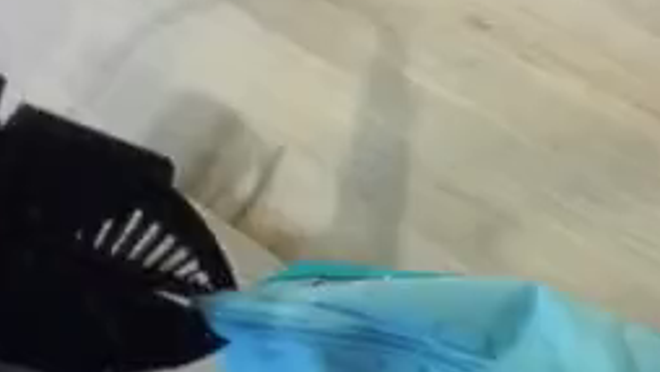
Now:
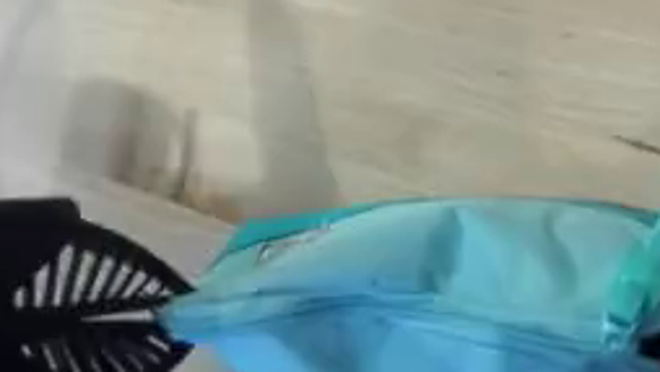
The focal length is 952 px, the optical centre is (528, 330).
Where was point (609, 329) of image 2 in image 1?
out of view
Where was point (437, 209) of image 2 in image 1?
[515, 282]
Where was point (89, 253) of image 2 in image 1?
[157, 224]
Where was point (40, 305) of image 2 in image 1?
[97, 249]
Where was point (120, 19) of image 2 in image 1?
[245, 50]
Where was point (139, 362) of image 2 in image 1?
[170, 338]
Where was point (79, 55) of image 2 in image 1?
[191, 70]
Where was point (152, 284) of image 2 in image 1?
[202, 275]
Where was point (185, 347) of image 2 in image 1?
[220, 341]
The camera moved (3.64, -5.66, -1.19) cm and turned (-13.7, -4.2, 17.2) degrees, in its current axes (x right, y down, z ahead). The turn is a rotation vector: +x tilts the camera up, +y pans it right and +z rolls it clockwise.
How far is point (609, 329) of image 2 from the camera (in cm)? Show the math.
In image 1: out of view, so can't triangulate
Estimated depth ≈ 31.5 cm
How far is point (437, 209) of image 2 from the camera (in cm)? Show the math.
In image 1: (515, 282)
Lens distortion: small
With the camera's turn undone = (515, 282) rotated by (13.7, 4.2, -17.2) degrees = (536, 45)
Disparity in y = 45 - 209 = -164 px
Pixels from centre = 45 - 330 = -285 px
Depth = (focal length × move down - pixels from centre × move ahead) / disparity = (952 × (-5.66) - (-285) × (-1.19)) / (-164) = (-5388.32 - 339.15) / (-164) = -5727.47 / (-164) = 34.9 cm
